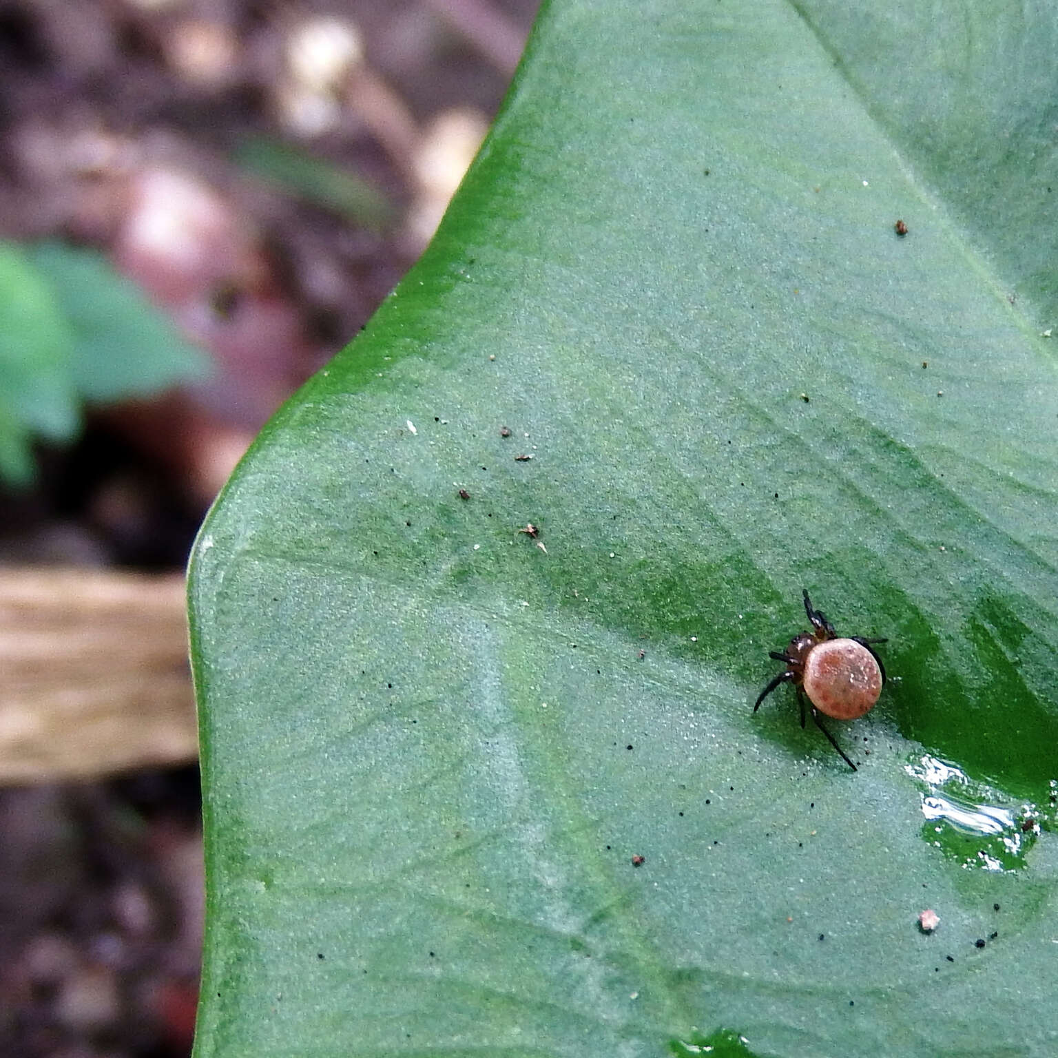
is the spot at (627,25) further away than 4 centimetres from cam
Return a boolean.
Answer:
true
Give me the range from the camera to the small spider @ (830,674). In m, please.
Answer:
0.076
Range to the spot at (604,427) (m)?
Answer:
0.079
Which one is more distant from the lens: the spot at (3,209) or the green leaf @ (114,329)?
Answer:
spot at (3,209)
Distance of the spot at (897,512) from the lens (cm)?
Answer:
8.1
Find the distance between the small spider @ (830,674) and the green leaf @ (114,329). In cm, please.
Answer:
8.0
